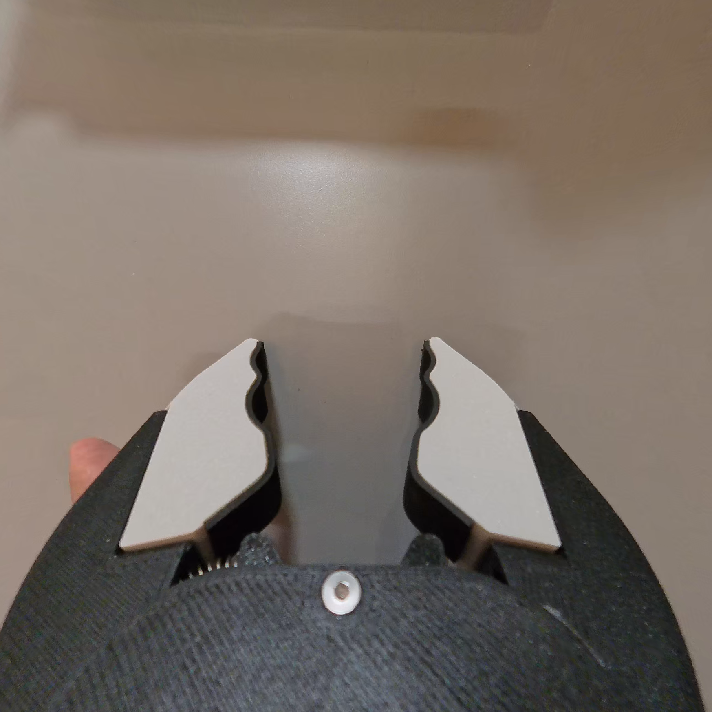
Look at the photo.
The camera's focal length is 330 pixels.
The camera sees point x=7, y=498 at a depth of 13cm.
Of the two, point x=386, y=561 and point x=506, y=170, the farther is point x=506, y=170.
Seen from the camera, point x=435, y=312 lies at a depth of 15cm.
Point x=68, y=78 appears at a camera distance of 17cm.
